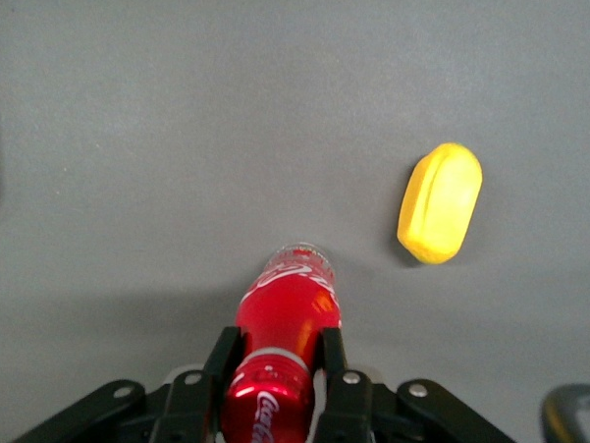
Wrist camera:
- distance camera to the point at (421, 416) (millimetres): 93
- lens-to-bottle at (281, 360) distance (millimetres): 123
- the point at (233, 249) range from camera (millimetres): 291
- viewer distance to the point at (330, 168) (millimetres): 285
